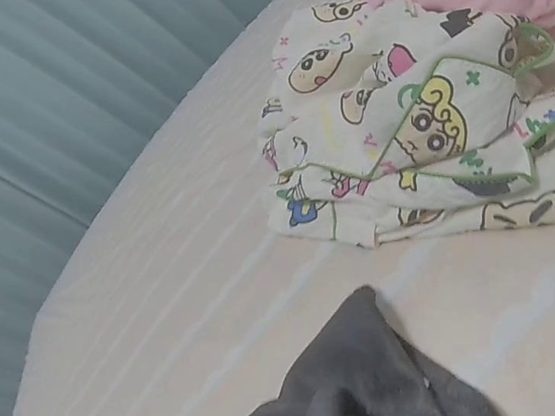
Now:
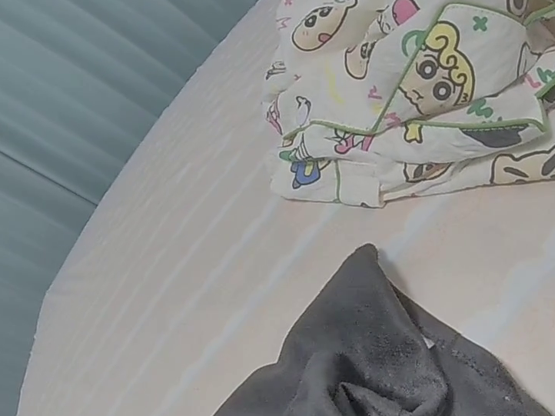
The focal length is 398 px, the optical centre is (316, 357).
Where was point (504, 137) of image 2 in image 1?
[494, 188]
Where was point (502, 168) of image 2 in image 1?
[492, 215]
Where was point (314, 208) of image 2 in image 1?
[311, 245]
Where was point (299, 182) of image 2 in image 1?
[296, 220]
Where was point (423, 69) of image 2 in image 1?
[419, 122]
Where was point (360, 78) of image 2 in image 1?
[356, 124]
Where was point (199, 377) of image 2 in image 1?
[202, 409]
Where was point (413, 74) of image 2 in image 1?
[409, 126]
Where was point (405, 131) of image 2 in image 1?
[400, 179]
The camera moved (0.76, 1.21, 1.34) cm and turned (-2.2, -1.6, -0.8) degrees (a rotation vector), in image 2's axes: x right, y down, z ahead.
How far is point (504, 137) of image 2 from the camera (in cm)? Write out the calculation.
Same point in image 1: (494, 188)
Lens distortion: too large to triangulate
Depth ≈ 15.9 cm
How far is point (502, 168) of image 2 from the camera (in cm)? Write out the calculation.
Same point in image 1: (492, 215)
Lens distortion: too large to triangulate
Depth ≈ 17.5 cm
